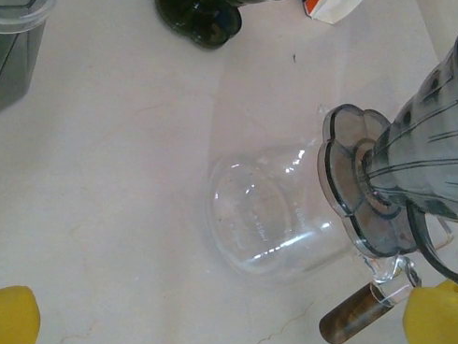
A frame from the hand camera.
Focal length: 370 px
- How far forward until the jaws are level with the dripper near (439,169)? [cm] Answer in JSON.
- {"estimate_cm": 7.2}
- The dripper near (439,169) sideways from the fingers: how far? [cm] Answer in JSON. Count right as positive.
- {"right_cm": 9.4}
